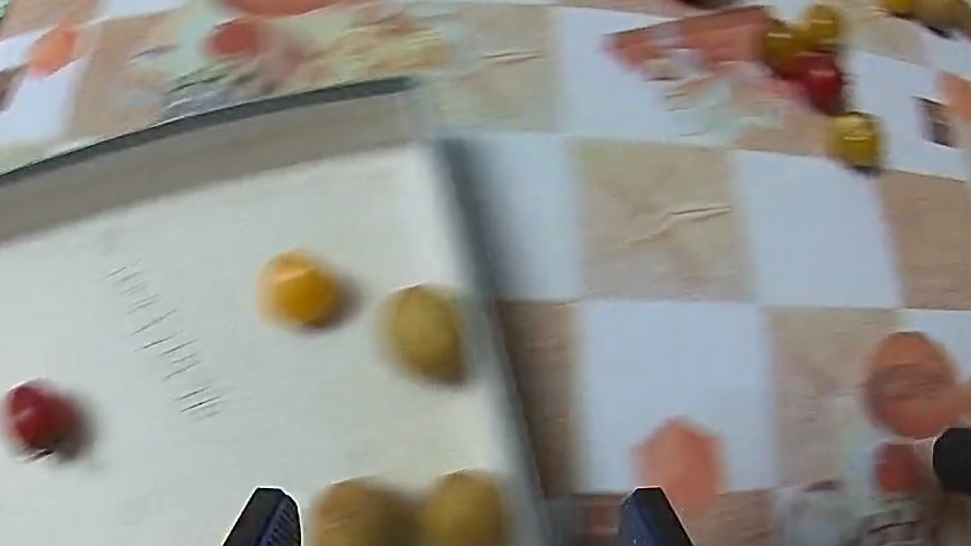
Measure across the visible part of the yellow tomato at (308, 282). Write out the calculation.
True size ~ 2.2 cm
Endpoints: (289, 325), (319, 260)
Apparent size = sqrt((319 - 289)**2 + (325 - 260)**2) = 72 px
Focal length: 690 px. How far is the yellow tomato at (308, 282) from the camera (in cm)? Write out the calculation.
Distance = focal length * true size / apparent size = 690 * 2.2 / 72 = 21.1 cm
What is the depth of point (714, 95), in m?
0.252
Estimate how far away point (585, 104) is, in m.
0.247
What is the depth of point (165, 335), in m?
0.210
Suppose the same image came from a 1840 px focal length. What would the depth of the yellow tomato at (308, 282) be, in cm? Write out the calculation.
Distance = focal length * true size / apparent size = 1840 * 2.2 / 72 = 56.2 cm
